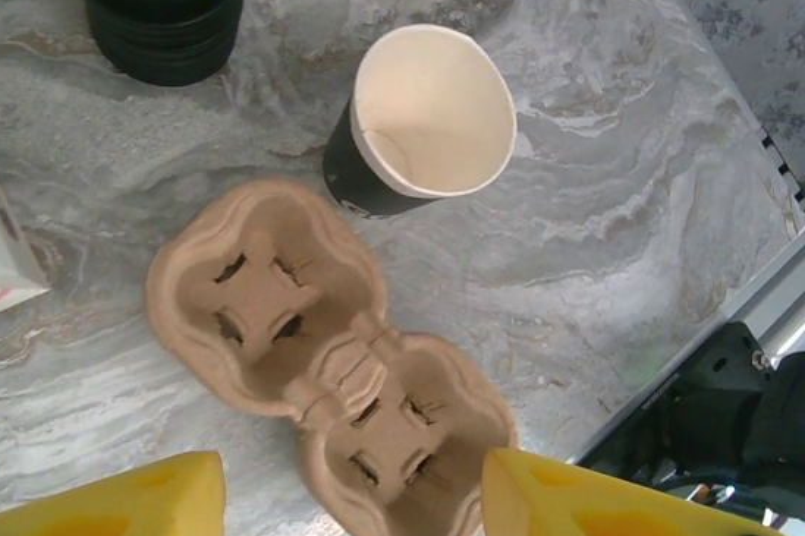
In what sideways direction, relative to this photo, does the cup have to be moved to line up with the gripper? Left.
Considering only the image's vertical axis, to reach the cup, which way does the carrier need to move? Up.
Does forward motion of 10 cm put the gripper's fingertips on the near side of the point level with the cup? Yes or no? Yes.
